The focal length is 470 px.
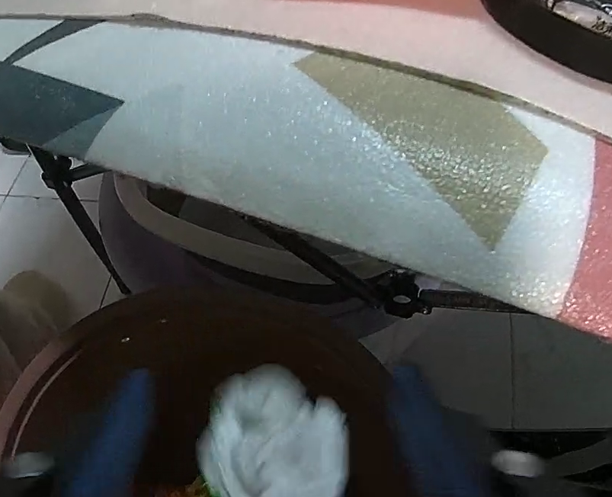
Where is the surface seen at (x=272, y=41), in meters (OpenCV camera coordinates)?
(-0.011, -0.075, 0.159)

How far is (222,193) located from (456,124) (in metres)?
0.07

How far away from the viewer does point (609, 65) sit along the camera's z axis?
0.14 meters

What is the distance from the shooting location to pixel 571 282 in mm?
115

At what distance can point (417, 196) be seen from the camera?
128 mm

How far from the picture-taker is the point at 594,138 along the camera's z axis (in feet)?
0.43

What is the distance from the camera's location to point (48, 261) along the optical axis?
2.272 ft

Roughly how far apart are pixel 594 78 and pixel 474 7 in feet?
0.20

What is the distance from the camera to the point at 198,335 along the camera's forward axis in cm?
30.4

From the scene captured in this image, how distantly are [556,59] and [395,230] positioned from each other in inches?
4.01

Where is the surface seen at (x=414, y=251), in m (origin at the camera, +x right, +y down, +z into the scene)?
(0.030, 0.001, 0.126)

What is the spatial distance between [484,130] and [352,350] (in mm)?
163

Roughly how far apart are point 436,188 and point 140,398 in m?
0.09

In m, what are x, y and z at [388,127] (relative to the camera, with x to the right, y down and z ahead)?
(0.025, -0.036, 0.137)

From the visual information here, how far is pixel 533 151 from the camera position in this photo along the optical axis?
0.427ft

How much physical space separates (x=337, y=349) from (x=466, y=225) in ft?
0.52

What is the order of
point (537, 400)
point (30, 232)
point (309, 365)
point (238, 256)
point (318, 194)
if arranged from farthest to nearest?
1. point (30, 232)
2. point (537, 400)
3. point (238, 256)
4. point (309, 365)
5. point (318, 194)

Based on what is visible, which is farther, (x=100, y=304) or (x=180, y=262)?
(x=100, y=304)

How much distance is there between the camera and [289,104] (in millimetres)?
144

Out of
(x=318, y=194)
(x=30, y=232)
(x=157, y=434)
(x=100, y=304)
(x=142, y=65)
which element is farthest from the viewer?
(x=30, y=232)

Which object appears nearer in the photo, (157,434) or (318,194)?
(318,194)

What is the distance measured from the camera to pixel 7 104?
0.533ft
